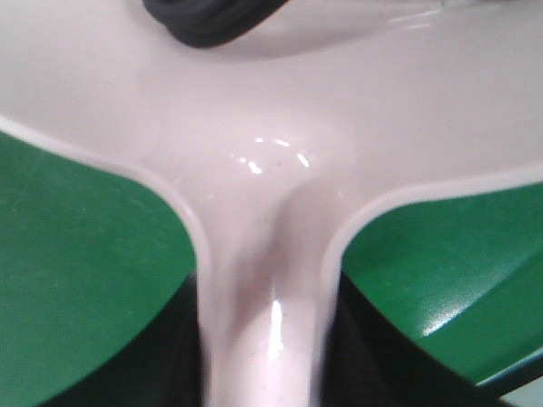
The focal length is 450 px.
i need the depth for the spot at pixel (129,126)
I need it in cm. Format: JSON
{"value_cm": 11.6}
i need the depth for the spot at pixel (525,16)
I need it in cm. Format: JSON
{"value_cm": 11.4}
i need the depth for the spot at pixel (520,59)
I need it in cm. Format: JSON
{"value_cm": 11.4}
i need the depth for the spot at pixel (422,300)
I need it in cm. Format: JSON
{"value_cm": 20.1}
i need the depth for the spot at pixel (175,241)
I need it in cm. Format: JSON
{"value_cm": 19.5}
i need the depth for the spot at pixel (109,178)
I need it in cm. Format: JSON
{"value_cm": 18.7}
